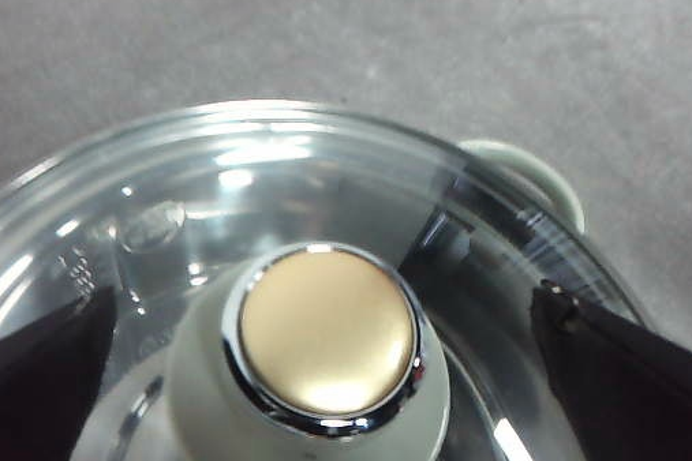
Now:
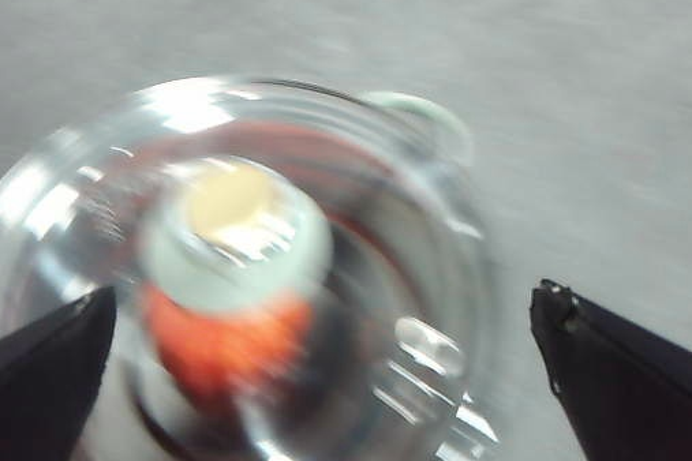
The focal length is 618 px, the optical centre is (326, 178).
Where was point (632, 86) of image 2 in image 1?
out of view
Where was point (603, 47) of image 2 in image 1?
[665, 99]
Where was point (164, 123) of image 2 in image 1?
[184, 156]
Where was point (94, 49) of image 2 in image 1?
[79, 51]
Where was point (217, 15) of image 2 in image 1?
[228, 24]
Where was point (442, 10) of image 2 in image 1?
[485, 42]
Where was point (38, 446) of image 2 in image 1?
on the gripper
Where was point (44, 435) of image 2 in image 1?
on the gripper
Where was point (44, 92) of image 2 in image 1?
[11, 97]
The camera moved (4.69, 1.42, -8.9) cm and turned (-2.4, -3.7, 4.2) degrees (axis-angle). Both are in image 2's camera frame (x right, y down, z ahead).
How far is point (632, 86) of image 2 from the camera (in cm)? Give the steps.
Match in image 1: out of view, so can't triangulate
Depth ≈ 55.0 cm
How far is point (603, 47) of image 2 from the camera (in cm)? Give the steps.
Match in image 1: (665, 99)
Lens distortion: small
Corrected for the turn = (665, 99) rotated by (2.4, 3.7, -4.2) degrees = (714, 42)
Parallax in x = 714 − 603 = 111 px
Pixels from centre = 714 − 326 = 388 px
Depth = (focal length × move right − pixels from centre × move ahead) ÷ parallax = (618 × 4.69 − 388 × (-8.9)) ÷ 111 = (2898.42 − (-3453.2)) ÷ 111 = 6351.62 ÷ 111 = 57.2 cm
